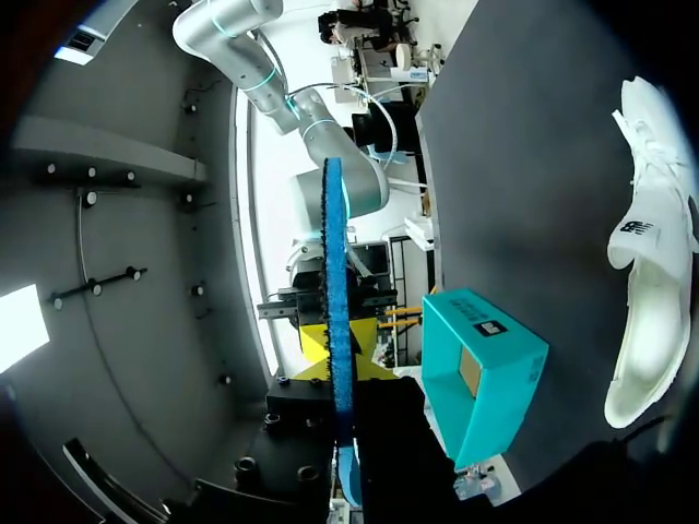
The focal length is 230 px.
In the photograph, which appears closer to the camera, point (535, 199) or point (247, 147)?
point (535, 199)

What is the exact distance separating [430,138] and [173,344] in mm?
3053

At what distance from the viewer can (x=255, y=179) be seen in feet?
9.840

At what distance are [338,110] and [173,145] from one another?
235.0 cm

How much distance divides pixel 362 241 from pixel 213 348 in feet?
8.831

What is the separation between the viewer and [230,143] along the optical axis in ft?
8.285

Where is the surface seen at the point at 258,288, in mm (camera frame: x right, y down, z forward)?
(-1209, 288, 2970)

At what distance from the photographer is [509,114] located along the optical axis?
0.873 feet

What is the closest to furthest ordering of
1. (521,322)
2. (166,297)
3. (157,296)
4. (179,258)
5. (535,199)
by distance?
(535,199), (521,322), (157,296), (166,297), (179,258)

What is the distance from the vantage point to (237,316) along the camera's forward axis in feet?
9.884

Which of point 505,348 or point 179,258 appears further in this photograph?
point 179,258

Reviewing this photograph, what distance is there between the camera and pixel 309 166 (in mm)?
2912

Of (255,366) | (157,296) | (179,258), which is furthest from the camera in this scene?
(255,366)

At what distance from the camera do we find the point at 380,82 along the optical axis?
2.325 metres

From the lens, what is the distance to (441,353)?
644 mm

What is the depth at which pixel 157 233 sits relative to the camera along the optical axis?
6.531 feet

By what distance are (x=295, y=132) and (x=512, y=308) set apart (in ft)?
10.956

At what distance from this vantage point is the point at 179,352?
2.136 meters

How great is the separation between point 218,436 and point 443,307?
145.33 inches

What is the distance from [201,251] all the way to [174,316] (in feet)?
3.402

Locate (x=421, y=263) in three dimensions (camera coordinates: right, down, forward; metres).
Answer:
(1.020, -0.055, 3.086)

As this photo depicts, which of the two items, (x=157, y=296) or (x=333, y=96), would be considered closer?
(x=157, y=296)

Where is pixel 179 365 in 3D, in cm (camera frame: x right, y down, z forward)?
(-203.3, 118.4, 206.7)
